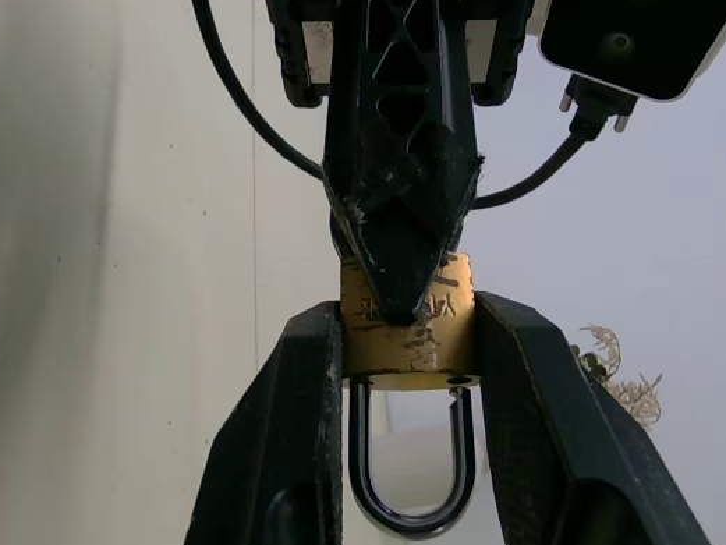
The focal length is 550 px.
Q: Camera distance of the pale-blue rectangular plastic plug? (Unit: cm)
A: This photo doesn't show any pale-blue rectangular plastic plug.
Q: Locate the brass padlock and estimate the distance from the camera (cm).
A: [408, 339], 8.9 centimeters
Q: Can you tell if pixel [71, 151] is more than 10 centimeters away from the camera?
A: Yes.
